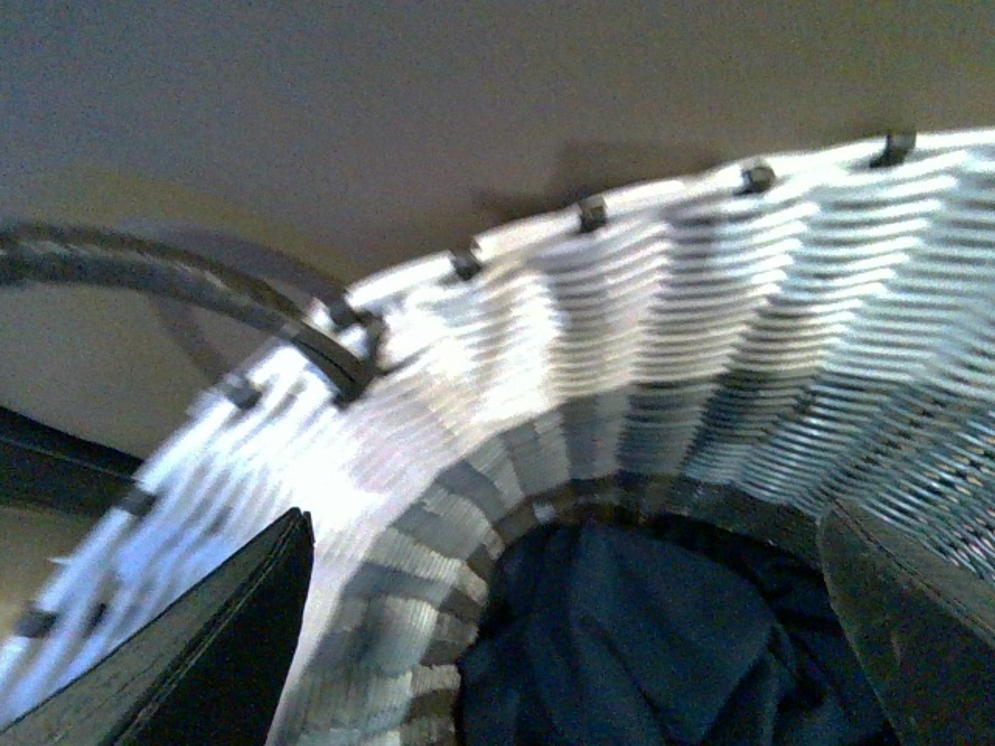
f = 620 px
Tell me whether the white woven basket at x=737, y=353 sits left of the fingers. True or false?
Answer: false
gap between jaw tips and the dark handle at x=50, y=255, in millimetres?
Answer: about 108 mm
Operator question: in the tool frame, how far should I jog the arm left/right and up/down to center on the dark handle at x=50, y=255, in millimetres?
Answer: left: 95 mm, up: 31 mm
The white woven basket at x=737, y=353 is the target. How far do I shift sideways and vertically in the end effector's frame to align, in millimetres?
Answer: right: 87 mm, down: 45 mm
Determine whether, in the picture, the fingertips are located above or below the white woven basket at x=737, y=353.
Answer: below
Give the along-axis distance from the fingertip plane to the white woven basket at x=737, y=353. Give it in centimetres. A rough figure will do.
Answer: about 14 cm
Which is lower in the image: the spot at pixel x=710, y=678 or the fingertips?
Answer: the spot at pixel x=710, y=678
